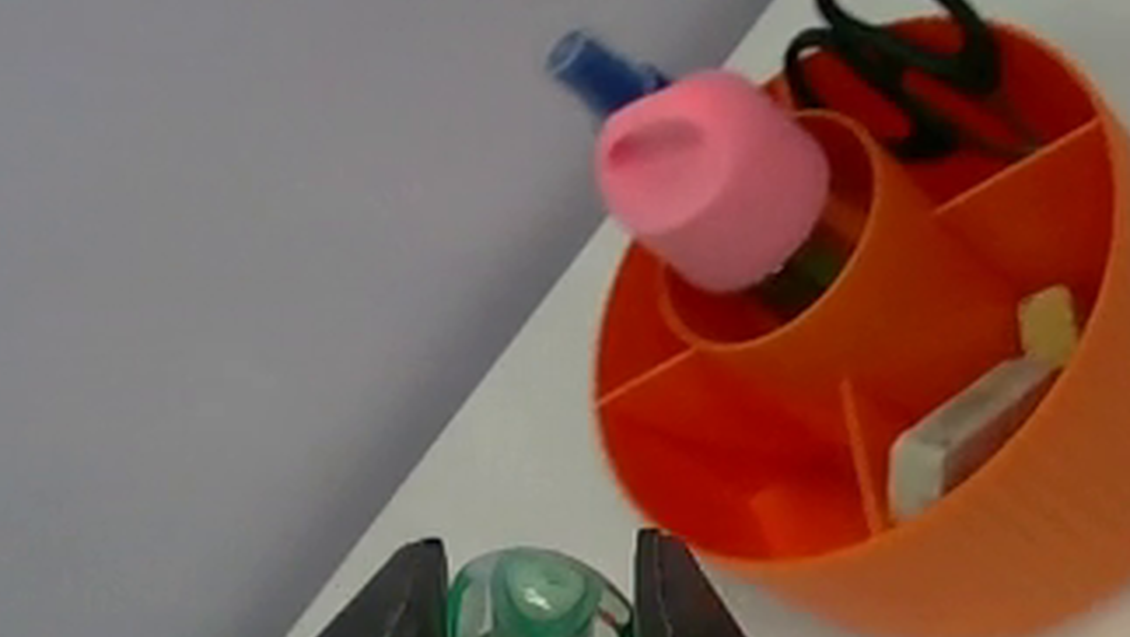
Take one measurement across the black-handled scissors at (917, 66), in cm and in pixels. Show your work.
Real span ≈ 5.8 cm
Opposite edges: (818, 15), (1026, 122)
Span in pixels = √((1026 − 818)² + (122 − 15)²) = 234 px
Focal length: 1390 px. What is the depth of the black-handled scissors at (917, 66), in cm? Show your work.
Distance from the camera = focal length × real span ÷ span in pixels = 1390 × 5.8 ÷ 234 = 34.5 cm
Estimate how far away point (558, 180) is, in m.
0.574
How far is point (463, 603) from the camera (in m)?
0.152
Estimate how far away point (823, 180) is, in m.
0.300
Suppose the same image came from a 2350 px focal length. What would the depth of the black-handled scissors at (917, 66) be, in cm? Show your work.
Distance from the camera = focal length × real span ÷ span in pixels = 2350 × 5.8 ÷ 234 = 58.2 cm
